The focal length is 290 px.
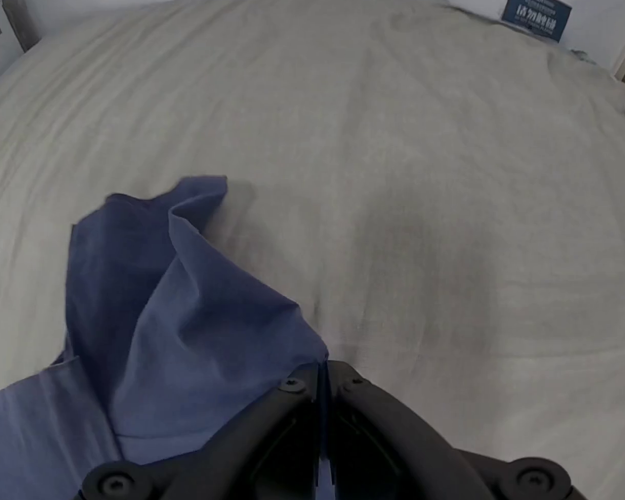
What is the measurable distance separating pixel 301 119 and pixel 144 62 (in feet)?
0.990

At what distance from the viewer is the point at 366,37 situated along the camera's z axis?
1.067 ft

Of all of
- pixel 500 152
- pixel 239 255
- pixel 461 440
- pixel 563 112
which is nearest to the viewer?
pixel 461 440

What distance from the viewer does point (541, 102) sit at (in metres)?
0.260

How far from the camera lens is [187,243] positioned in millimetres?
145

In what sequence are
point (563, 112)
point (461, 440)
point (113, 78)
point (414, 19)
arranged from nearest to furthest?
point (461, 440) → point (563, 112) → point (113, 78) → point (414, 19)

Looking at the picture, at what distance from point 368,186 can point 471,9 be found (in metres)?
0.690

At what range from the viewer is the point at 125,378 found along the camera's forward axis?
0.146 m

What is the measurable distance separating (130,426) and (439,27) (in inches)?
24.20

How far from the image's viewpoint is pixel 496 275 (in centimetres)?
17.1

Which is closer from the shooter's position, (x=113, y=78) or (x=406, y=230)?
(x=406, y=230)

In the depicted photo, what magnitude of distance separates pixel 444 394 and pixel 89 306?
0.227 meters

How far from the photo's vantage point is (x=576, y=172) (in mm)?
208

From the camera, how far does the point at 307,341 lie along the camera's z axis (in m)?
0.142

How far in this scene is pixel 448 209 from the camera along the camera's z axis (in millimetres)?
195

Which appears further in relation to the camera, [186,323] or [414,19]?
[414,19]

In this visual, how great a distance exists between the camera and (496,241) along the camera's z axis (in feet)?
0.597

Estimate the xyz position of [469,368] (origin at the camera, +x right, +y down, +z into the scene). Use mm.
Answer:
(92, 72, 148)

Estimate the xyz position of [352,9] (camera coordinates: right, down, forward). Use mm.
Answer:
(64, -418, 389)

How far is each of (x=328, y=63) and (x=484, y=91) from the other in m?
0.186

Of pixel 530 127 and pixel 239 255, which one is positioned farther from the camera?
pixel 530 127

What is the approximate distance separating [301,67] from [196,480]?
348 millimetres

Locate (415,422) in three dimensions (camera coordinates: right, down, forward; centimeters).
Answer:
(2.7, 4.6, 6.5)
